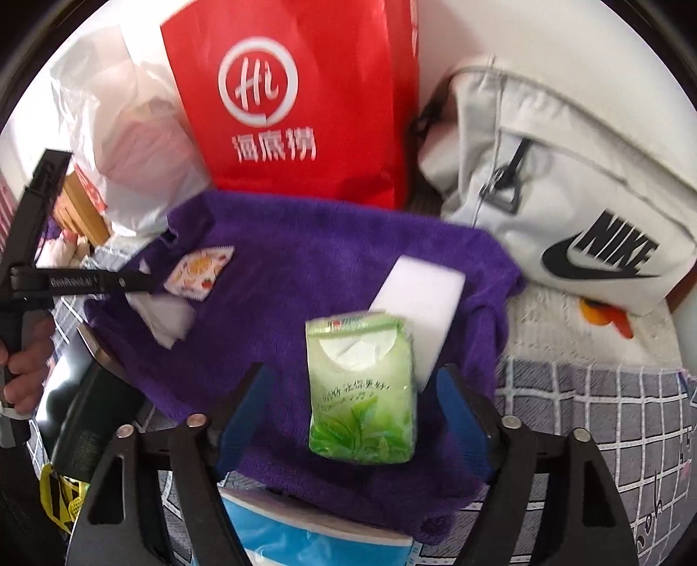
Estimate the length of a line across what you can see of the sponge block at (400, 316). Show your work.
Real size ≈ 4.9 cm
Endpoints: (370, 305), (446, 334)
Size in pixels = sqrt((446 - 370)^2 + (334 - 305)^2) = 81 px
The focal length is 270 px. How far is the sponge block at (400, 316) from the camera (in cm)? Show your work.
Depth = focal length * real size / size in pixels = 270 * 4.9 / 81 = 16.3 cm
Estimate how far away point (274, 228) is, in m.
0.258
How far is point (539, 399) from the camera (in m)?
0.142
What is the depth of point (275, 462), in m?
0.114
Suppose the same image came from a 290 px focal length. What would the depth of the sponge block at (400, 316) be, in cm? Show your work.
Depth = focal length * real size / size in pixels = 290 * 4.9 / 81 = 17.5 cm
